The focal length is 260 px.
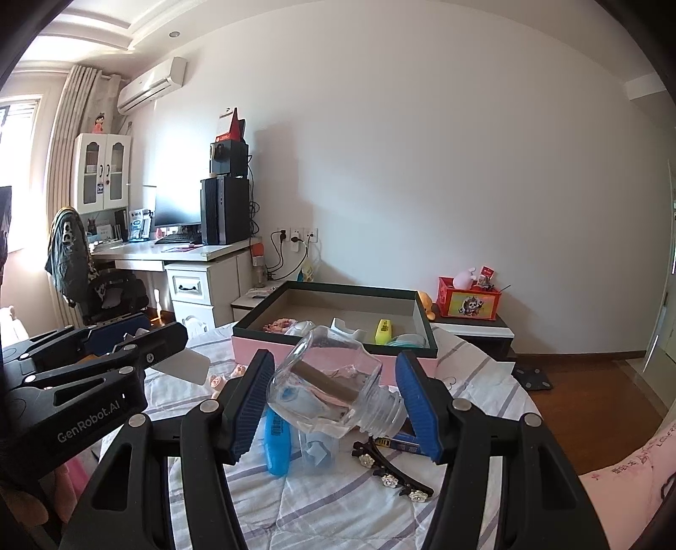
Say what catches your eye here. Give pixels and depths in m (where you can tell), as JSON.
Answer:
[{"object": "blue case", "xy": [277, 444], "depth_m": 0.208}, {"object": "black flower hair clip", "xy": [393, 474], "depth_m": 0.185}, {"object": "red bin", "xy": [469, 301], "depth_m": 1.233}, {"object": "clear glass jar", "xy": [330, 381]}, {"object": "striped cloth", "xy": [338, 508], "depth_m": 0.157}]

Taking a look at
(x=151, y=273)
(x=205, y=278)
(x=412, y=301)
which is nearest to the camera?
(x=412, y=301)

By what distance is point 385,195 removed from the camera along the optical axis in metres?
1.366

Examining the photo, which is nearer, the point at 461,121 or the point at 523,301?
the point at 461,121

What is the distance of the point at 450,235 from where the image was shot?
1352 millimetres

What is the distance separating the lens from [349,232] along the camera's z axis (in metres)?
1.464

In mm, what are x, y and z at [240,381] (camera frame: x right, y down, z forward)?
(-34, 34, 89)

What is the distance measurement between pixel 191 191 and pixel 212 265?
0.696m

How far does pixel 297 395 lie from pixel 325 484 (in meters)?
0.142

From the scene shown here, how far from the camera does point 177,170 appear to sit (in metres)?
1.572

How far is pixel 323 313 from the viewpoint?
0.529 meters

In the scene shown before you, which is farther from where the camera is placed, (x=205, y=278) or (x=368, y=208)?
(x=368, y=208)

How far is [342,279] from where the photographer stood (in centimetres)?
154.9

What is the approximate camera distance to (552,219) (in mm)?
1166

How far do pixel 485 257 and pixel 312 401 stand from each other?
5.081 feet

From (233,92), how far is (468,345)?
6.487 feet

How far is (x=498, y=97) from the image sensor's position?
102.3 centimetres

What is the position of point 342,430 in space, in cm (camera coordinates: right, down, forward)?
(0.4, 6.2, 10.4)
